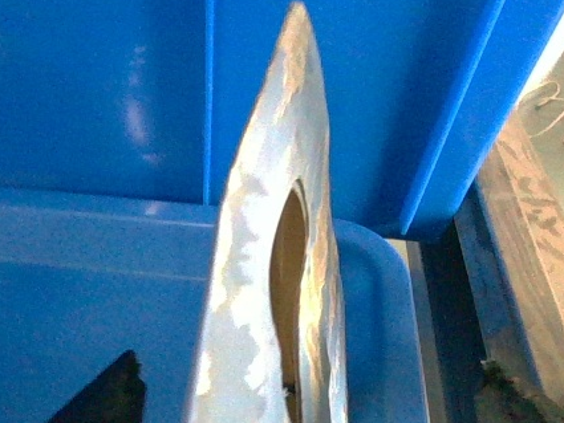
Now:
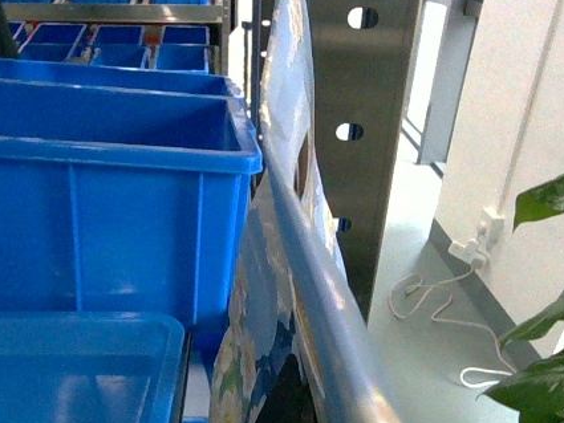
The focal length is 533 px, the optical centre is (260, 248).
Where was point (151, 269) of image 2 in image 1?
[354, 137]
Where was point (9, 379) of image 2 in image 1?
[103, 325]
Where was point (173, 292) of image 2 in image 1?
[383, 178]
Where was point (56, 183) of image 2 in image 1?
out of view
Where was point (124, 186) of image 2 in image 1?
out of view
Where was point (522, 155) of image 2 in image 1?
out of view
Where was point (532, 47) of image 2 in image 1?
out of view
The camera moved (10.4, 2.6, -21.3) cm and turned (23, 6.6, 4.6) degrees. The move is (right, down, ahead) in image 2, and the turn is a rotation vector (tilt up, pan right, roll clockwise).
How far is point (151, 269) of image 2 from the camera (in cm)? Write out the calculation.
In image 1: (354, 137)
Lens distortion: small
With the camera's turn undone = (354, 137) rotated by (-23, -6.6, -4.6) degrees = (290, 349)
Shift in x = 290 - 151 = 139 px
Pixels from centre = 290 - 260 = 30 px
Depth = (focal length · move right - pixels from centre · move ahead) / shift = (533 · 10.4 - 30 · (-21.3)) / 139 = (5543.2 - (-639)) / 139 = 6182.2 / 139 = 44.5 cm
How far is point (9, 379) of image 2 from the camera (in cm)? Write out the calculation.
In image 1: (103, 325)
Lens distortion: small
With the camera's turn undone = (103, 325) rotated by (-23, -6.6, -4.6) degrees = (18, 600)
Shift in y = 600 - 379 = 221 px
Pixels from centre = 600 - 248 = 352 px
Depth = (focal length · move down - pixels from centre · move ahead) / shift = (533 · 2.6 - 352 · (-21.3)) / 221 = (1385.8 - (-7497.6)) / 221 = 8883.4 / 221 = 40.2 cm
